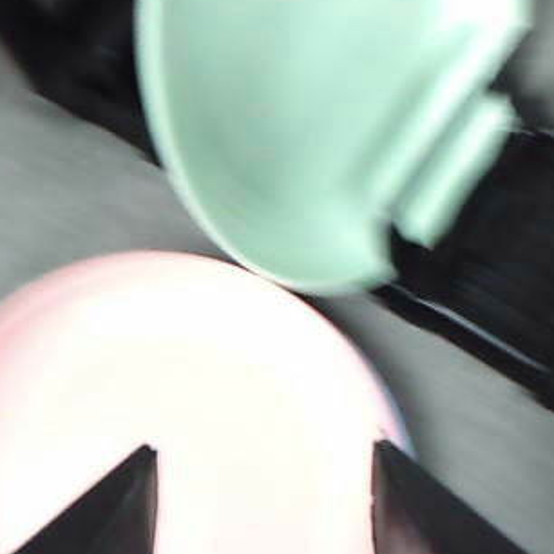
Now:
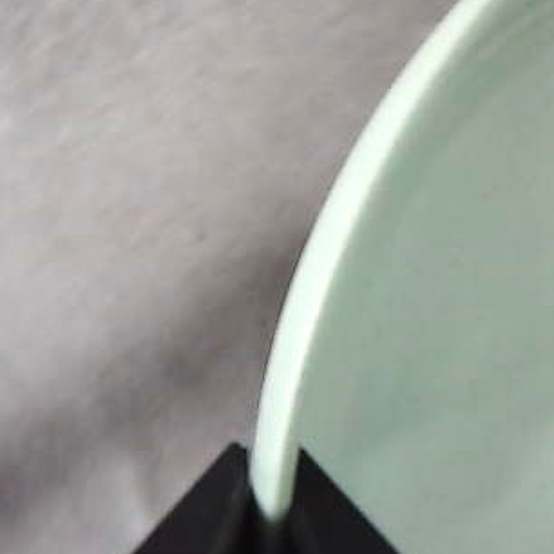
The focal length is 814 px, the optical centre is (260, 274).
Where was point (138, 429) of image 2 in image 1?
out of view
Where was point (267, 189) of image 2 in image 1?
out of view
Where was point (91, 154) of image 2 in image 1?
out of view
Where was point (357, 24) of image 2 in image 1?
out of view
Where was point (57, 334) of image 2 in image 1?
out of view
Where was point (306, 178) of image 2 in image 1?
out of view
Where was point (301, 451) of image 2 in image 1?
on the gripper
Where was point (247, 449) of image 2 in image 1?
on the gripper
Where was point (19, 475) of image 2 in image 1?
out of view
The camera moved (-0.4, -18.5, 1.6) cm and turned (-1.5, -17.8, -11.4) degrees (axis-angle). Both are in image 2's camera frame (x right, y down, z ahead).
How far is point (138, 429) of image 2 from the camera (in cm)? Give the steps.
In image 1: out of view, so can't triangulate
Depth by eye ≈ 46.7 cm
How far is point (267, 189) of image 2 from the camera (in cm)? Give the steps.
In image 1: out of view, so can't triangulate
Depth by eye ≈ 49.4 cm
